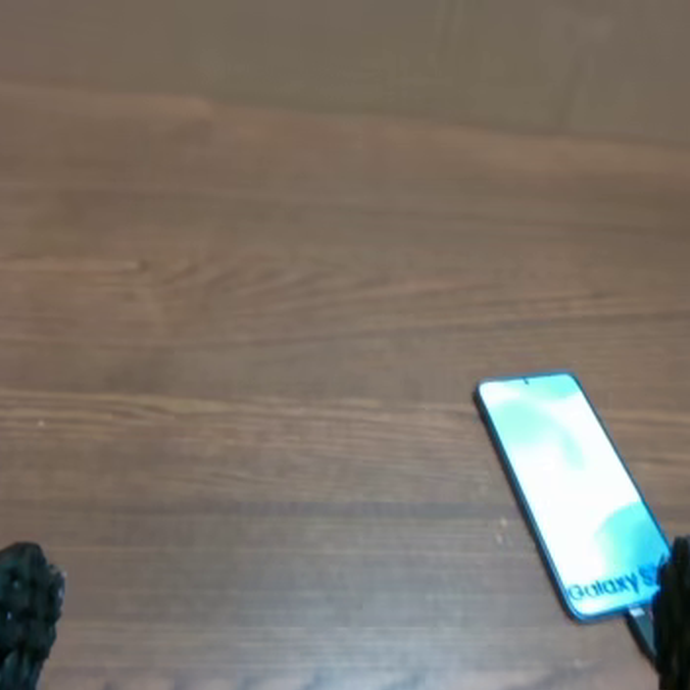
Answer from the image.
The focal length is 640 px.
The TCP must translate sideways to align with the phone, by 13 centimetres right.
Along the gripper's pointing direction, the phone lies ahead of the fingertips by 22 centimetres.
